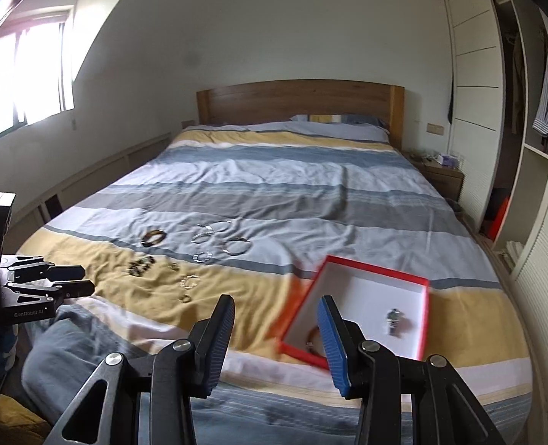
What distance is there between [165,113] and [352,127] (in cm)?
192.7

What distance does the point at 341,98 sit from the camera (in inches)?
66.72

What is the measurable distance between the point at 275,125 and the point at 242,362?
1697 millimetres

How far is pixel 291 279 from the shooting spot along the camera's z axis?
1.410ft

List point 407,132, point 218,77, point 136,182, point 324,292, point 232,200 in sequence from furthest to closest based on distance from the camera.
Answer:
1. point 218,77
2. point 407,132
3. point 136,182
4. point 232,200
5. point 324,292

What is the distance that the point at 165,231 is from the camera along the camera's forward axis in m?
0.620

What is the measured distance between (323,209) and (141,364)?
635 millimetres

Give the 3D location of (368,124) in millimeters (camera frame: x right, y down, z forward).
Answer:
(720, -766, 1594)

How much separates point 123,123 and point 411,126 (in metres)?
2.524

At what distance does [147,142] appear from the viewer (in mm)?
2023

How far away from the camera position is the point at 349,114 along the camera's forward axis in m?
1.721

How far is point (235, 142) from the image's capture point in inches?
62.70

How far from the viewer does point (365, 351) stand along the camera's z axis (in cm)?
6.7

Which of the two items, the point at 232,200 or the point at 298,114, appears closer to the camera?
the point at 232,200

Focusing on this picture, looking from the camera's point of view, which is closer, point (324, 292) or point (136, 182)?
point (324, 292)

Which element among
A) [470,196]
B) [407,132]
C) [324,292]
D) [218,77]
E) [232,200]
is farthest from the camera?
[218,77]

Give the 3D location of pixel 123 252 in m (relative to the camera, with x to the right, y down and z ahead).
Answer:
(-0.405, 0.073, 0.536)

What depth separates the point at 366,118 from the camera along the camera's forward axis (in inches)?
64.81

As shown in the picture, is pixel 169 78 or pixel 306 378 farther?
pixel 169 78

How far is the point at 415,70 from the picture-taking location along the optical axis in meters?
1.415

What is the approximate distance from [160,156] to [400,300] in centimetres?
166.3

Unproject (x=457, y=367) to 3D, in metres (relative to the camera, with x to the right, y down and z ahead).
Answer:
(0.280, 0.212, 0.222)

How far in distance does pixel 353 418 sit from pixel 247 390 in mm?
146
